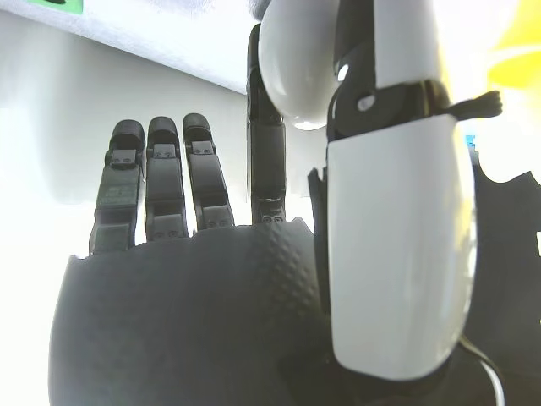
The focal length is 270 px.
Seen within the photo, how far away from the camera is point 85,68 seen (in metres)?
0.248

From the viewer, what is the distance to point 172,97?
0.974ft

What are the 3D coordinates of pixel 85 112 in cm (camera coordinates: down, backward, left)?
(-10.3, -25.5, 18.2)

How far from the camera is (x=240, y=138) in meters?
0.350

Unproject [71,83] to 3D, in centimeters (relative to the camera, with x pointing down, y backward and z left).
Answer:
(-12.7, -24.3, 18.9)

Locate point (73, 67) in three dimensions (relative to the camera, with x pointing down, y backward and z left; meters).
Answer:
(-0.142, -0.241, 0.187)

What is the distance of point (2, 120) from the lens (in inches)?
8.61

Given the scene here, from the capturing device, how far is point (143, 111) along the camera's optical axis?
0.284 meters

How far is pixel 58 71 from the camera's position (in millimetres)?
236

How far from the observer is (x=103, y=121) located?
265 millimetres

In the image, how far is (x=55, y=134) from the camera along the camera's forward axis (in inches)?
9.57

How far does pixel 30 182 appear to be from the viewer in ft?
0.783
